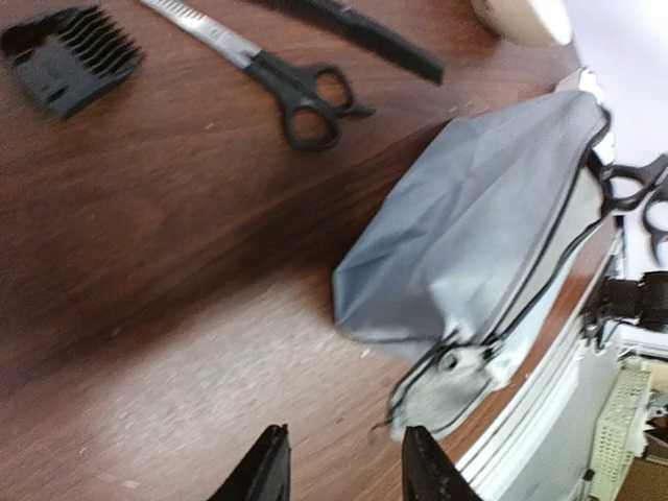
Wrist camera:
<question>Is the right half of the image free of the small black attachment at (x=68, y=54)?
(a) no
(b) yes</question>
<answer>b</answer>
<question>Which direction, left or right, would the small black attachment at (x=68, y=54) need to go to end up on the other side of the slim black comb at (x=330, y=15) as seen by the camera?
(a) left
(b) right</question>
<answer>b</answer>
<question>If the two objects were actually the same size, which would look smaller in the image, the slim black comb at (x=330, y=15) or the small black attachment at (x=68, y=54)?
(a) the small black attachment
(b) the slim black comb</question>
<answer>b</answer>
